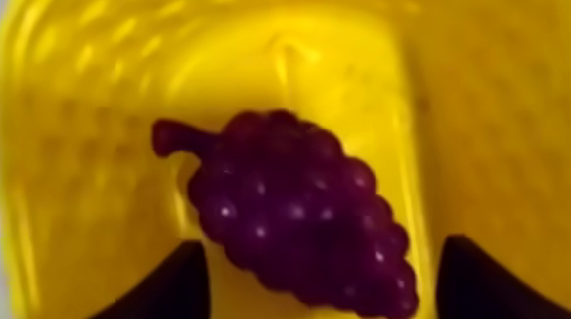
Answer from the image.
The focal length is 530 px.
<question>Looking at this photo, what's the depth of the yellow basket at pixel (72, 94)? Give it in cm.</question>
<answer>Estimated at 19 centimetres.</answer>
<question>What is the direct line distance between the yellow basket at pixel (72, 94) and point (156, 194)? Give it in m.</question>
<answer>About 0.07 metres apart.</answer>
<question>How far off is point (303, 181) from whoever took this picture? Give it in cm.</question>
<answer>Roughly 20 centimetres.</answer>
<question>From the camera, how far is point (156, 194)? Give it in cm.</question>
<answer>About 25 centimetres.</answer>
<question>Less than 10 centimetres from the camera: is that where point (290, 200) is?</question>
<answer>No.</answer>
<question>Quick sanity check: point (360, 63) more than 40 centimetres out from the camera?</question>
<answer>No.</answer>
